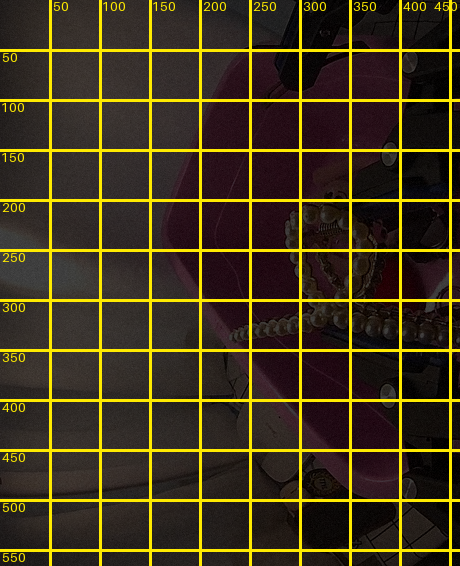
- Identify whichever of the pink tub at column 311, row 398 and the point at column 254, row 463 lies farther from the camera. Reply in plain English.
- Farther: the point at column 254, row 463
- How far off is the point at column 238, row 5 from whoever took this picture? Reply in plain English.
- Its depth is about 29.9 centimeters.
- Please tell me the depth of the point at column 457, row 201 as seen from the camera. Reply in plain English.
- Around 25.9 centimeters.
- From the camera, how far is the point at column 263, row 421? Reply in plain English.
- It's about 44.2 centimeters away.
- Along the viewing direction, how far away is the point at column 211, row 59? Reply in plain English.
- I'd estimate 27.8 centimeters.
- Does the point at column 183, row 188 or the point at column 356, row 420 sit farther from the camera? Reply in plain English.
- It would be the point at column 183, row 188.
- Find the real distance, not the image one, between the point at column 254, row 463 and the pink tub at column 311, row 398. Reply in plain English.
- I'd say 29.1 centimeters.
